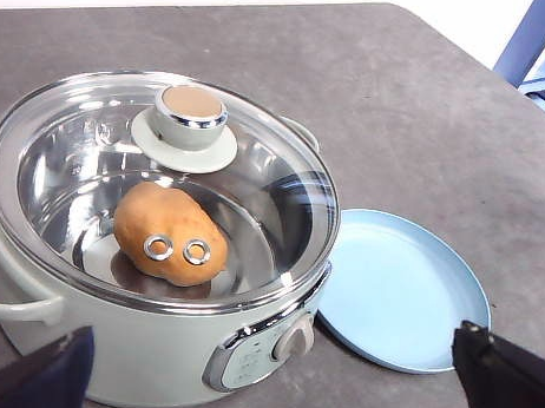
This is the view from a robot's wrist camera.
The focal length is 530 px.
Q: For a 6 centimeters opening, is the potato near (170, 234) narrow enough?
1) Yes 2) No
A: 2
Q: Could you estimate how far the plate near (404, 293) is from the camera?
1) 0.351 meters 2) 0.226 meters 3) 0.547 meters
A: 3
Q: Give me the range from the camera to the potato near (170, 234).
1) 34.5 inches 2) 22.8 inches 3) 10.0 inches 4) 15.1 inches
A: 4
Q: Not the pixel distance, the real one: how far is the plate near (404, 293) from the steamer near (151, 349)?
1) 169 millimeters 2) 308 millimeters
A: 2
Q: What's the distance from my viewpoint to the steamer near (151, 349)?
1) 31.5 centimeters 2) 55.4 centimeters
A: 1
